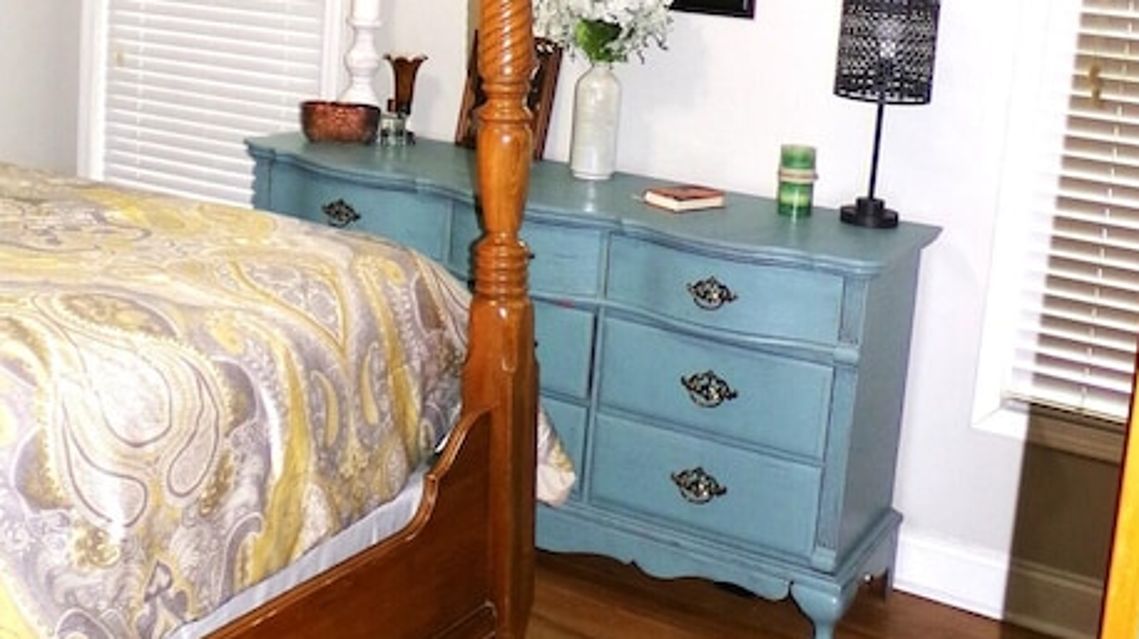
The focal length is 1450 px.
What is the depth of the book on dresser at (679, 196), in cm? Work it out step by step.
Endpoints: (643, 196), (725, 200)
Real size ≈ 17.8 cm
Size in pixels = √((725 − 643)² + (200 − 196)²) = 82 px
Depth = focal length × real size ÷ size in pixels = 1450 × 17.8 ÷ 82 = 314.8 cm
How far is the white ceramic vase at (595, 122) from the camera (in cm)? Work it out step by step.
Endpoints: (598, 63), (590, 182)
Real size ≈ 27.3 cm
Size in pixels = √((598 − 590)² + (182 − 63)²) = 119 px
Depth = focal length × real size ÷ size in pixels = 1450 × 27.3 ÷ 119 = 332.6 cm
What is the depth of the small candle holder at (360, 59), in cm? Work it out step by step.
Endpoints: (363, 24), (362, 105)
Real size ≈ 20.9 cm
Size in pixels = √((363 − 362)² + (105 − 24)²) = 81 px
Depth = focal length × real size ÷ size in pixels = 1450 × 20.9 ÷ 81 = 374.1 cm
